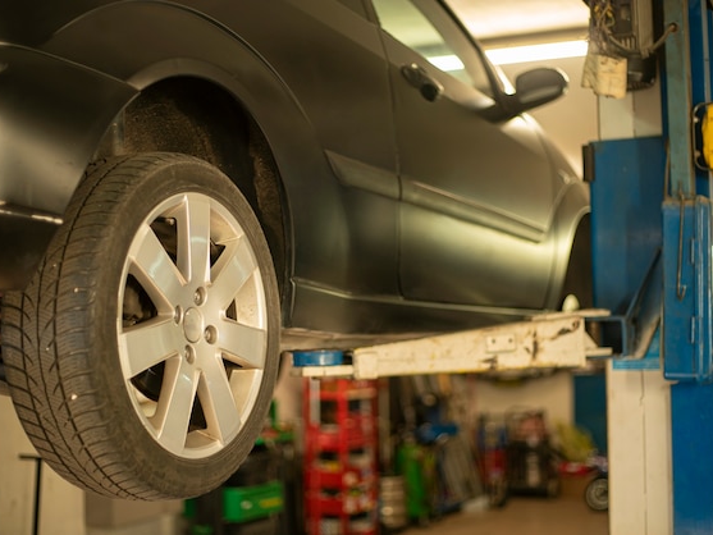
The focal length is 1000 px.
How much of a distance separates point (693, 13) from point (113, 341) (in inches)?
74.1

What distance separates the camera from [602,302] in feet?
8.94

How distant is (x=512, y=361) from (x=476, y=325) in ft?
0.93

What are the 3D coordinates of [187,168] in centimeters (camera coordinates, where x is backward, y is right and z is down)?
(-156, -26, -15)

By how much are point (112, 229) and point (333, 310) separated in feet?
2.32

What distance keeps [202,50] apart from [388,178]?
0.68 meters

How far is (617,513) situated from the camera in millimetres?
2667

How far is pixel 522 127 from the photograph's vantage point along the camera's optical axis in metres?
3.18

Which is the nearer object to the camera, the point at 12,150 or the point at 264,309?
the point at 12,150

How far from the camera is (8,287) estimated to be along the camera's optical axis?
4.21ft

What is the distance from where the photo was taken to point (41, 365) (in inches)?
54.4

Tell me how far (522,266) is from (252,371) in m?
1.48

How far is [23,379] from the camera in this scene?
1.42m

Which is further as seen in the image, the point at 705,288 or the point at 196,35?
the point at 705,288

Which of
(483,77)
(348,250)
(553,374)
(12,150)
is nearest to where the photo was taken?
(12,150)

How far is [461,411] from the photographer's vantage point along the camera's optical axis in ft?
32.8

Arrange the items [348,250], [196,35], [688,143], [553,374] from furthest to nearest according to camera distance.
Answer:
[553,374] → [688,143] → [348,250] → [196,35]

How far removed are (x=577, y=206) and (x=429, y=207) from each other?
1297 mm

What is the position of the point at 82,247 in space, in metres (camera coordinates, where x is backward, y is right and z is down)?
(-1.38, -0.38, -0.03)

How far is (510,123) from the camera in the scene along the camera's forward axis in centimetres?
304

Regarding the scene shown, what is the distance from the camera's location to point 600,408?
35.1ft

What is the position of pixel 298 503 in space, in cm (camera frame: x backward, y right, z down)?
(-769, -44, 182)

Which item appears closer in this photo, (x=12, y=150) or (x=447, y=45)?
(x=12, y=150)
